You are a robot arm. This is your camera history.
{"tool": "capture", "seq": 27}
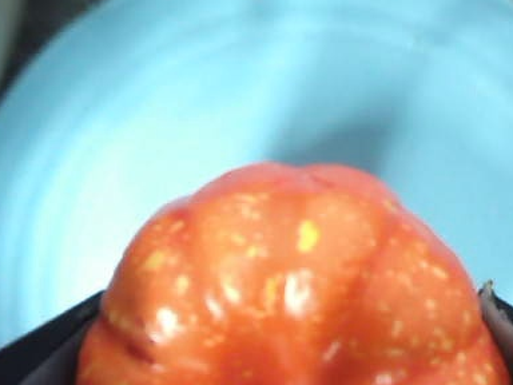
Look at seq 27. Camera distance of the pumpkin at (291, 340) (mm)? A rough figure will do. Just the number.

87

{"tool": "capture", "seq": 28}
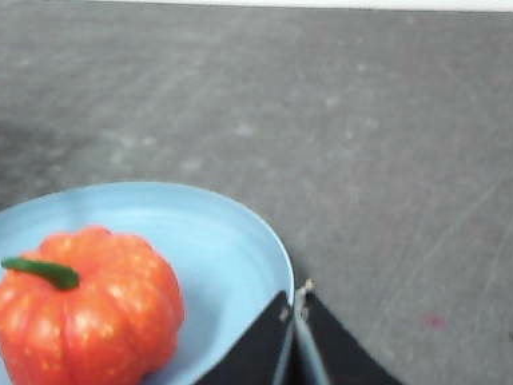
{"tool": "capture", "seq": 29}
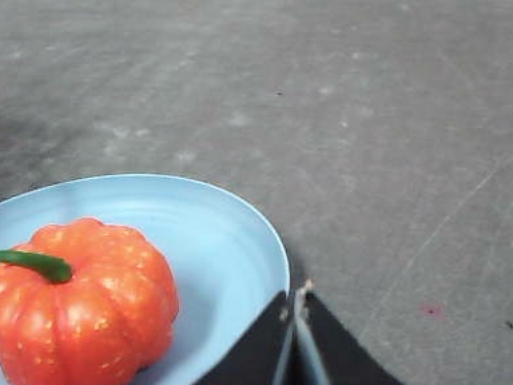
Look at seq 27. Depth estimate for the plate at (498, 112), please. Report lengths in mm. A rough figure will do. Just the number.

172

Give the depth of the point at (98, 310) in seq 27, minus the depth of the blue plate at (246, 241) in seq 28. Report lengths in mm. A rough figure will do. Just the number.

-223

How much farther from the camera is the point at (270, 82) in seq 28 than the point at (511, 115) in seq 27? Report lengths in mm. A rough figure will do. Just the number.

387

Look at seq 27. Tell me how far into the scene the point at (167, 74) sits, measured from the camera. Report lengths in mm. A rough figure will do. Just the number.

183

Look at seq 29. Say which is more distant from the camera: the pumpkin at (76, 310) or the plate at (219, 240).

plate

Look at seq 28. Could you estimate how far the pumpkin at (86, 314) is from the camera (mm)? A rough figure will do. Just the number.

245

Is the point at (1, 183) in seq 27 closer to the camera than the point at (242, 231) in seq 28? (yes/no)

yes

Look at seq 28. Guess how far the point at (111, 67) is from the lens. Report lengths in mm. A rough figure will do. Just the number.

608

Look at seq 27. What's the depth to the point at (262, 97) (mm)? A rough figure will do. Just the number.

185

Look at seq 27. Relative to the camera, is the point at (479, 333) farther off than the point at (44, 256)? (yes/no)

no

